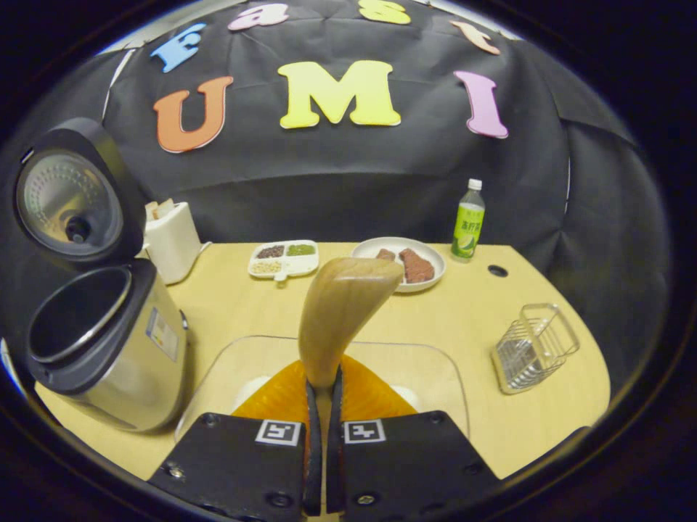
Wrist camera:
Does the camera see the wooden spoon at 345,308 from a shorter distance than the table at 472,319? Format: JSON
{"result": true}
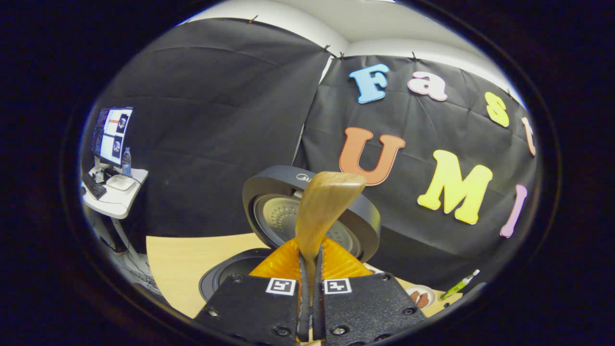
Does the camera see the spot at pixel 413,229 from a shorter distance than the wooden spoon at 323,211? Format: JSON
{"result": false}
